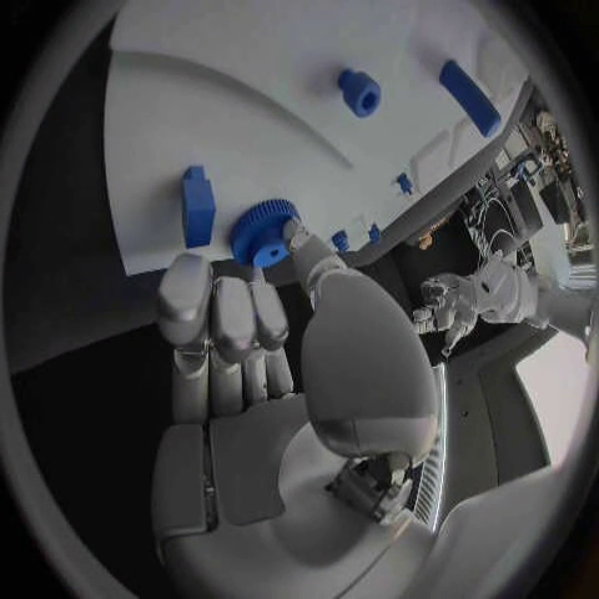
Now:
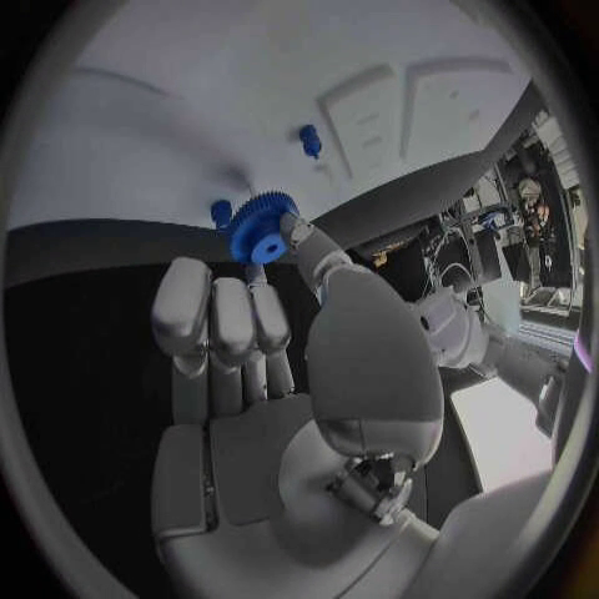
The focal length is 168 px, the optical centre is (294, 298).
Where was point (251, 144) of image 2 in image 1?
[372, 190]
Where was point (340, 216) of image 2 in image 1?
[401, 218]
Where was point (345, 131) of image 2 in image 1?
[421, 171]
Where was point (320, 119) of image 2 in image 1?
[409, 167]
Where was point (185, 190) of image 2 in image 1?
[324, 226]
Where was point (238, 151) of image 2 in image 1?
[364, 196]
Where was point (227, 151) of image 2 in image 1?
[359, 197]
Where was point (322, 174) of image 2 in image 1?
[401, 196]
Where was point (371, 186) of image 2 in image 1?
[427, 191]
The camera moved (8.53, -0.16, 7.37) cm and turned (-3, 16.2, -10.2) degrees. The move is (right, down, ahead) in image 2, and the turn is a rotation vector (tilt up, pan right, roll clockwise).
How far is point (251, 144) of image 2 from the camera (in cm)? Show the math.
Match in image 1: (372, 190)
Lens distortion: too large to triangulate
Depth by eye ≈ 9.9 cm
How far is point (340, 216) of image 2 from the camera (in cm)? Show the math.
Match in image 1: (401, 218)
Lens distortion: too large to triangulate
Depth by eye ≈ 31.0 cm
